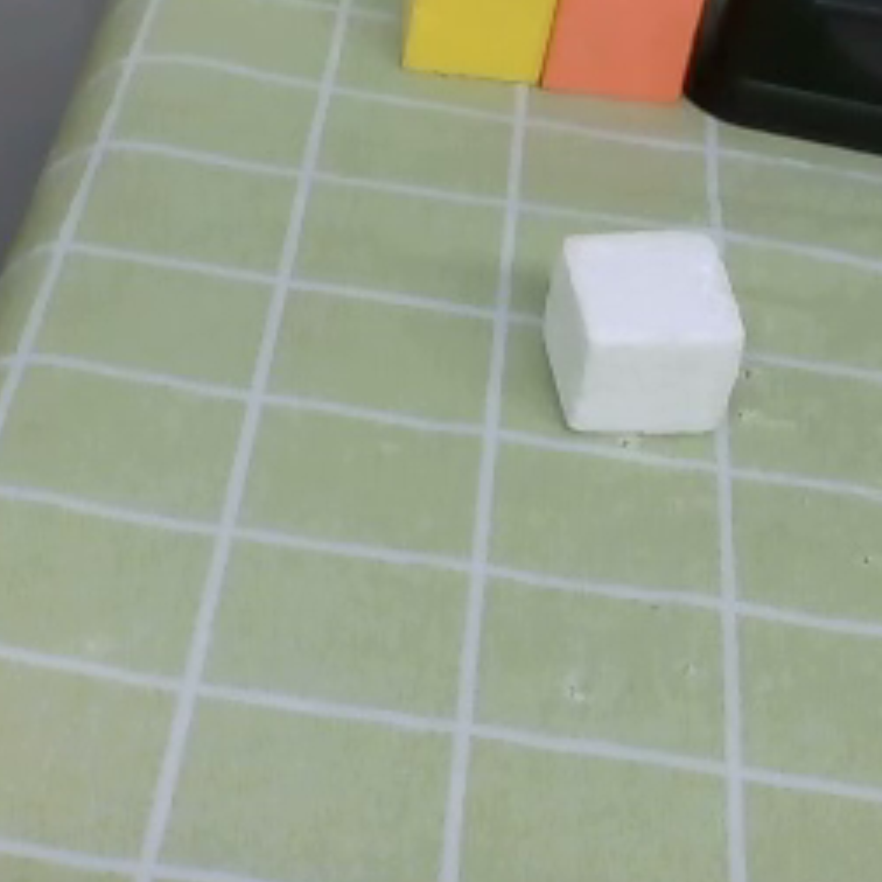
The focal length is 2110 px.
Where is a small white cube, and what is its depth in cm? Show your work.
Pixel: (642, 313)
Edges: (644, 232), (644, 432)
Size in the image = 432 − 232 = 200 px
Real size ≈ 4.3 cm
Depth = focal length × real size ÷ size in the image = 2110 × 4.3 ÷ 200 = 45.4 cm
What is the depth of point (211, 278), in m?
0.47
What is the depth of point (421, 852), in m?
0.36
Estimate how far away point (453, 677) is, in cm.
39.3
